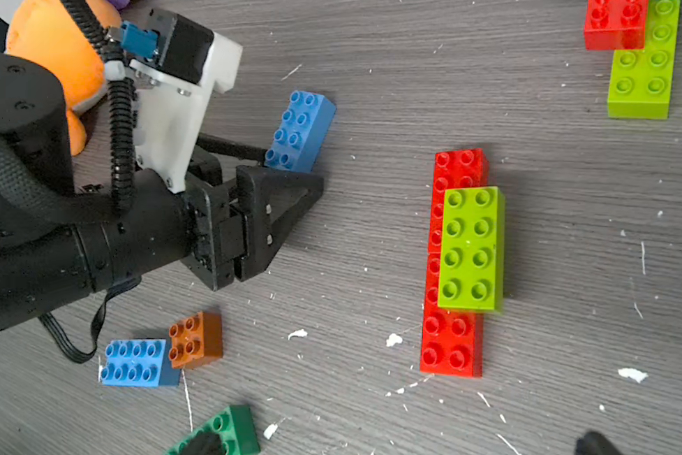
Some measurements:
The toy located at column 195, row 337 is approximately 4 cm in width.
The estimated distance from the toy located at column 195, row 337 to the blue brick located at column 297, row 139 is 16 cm.
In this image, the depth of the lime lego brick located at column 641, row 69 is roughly 27 cm.
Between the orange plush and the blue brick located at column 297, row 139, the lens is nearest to the blue brick.
